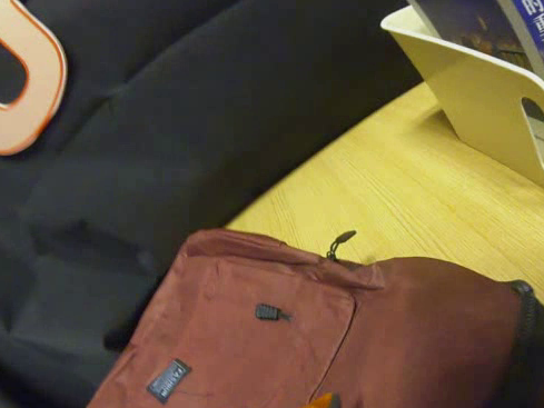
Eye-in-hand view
**Question:** Please compute the straight-line distance between point (326,7) and point (524,192).
a: 40 cm
b: 21 cm
c: 11 cm
**Answer:** a: 40 cm

**Question:** point (239,289) or point (240,30) nearer to camera
a: point (239,289)
b: point (240,30)
**Answer:** a: point (239,289)

**Question:** closer to camera: point (326,7) or point (96,162)?
a: point (96,162)
b: point (326,7)
**Answer:** b: point (326,7)

**Question:** Estimate the distance that separates point (96,162) and point (234,282).
a: 25 cm
b: 36 cm
c: 52 cm
**Answer:** b: 36 cm

**Question:** Would you say point (207,299) is behind point (524,192), depth-wise, from the camera's view?
a: No
b: Yes
**Answer:** b: Yes

**Question:** Please report the distance between the lens and point (234,282).
a: 33 cm
b: 15 cm
**Answer:** a: 33 cm

**Question:** Distance, point (207,299) to point (240,30)?
a: 40 cm
b: 86 cm
c: 184 cm
d: 19 cm
**Answer:** a: 40 cm

